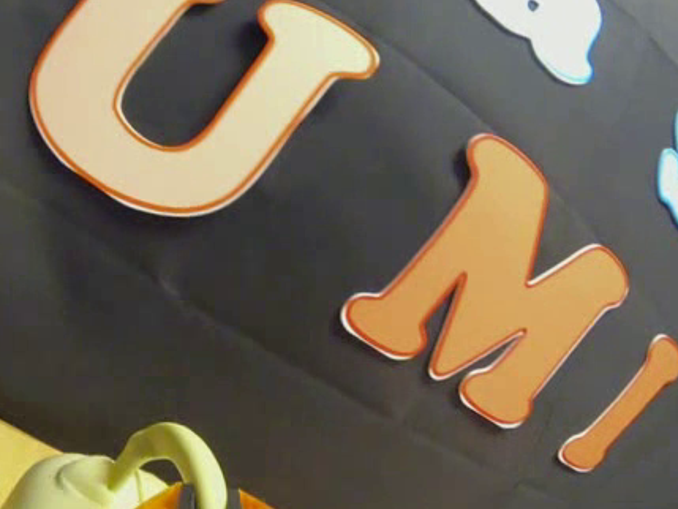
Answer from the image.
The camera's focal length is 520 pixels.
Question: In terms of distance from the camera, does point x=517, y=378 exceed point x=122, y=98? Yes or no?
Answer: Yes

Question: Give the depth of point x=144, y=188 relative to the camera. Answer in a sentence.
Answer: Along the camera's viewing axis, point x=144, y=188 is 53.3 cm out.

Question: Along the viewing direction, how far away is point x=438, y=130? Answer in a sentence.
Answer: From the viewpoint of this photo, point x=438, y=130 is 61.3 cm away.

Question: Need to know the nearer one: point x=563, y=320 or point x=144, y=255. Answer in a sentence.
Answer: Out of point x=563, y=320 and point x=144, y=255, closest to the camera is point x=144, y=255.

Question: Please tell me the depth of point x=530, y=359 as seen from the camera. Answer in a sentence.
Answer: The distance between the lens and point x=530, y=359 is 71.1 cm.

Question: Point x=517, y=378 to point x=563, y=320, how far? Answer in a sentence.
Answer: The distance of point x=517, y=378 from point x=563, y=320 is about 11.9 cm.

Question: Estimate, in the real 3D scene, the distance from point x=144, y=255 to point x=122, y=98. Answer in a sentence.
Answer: A string stretched from point x=144, y=255 to point x=122, y=98 would measure 21.1 cm.

